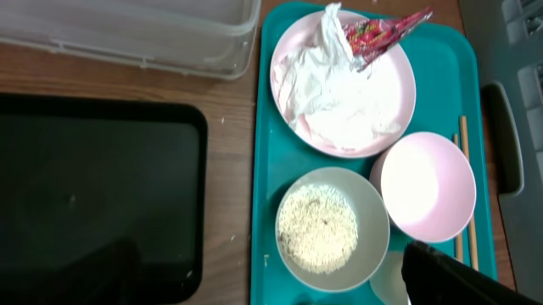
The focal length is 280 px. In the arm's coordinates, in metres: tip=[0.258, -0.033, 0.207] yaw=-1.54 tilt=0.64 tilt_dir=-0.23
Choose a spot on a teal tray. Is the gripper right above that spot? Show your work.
Teal tray: at (438, 50)
Spot straight below the gripper: (233, 214)
Gap right in the image ≈ 0.280 m
Gap up in the image ≈ 0.226 m
Image right, in the arm's axes = (cos(yaw), sin(yaw)) = (cos(-1.54), sin(-1.54)) = (0.031, -1.000)
Image up, in the arm's axes = (-sin(yaw), cos(yaw)) = (1.000, 0.031)
Move = gap right × image right + gap up × image up = 0.280 × (0.031, -1.000) + 0.226 × (1.000, 0.031) = (0.235, -0.273) m
Target = tip + move = (0.258, -0.033) + (0.235, -0.273) = (0.493, -0.306) m
Distance to move = √(0.235² + (-0.273)²) = 0.360 m
Lined up (within 0.02 m)? 0.360 ≥ 0.02, so no
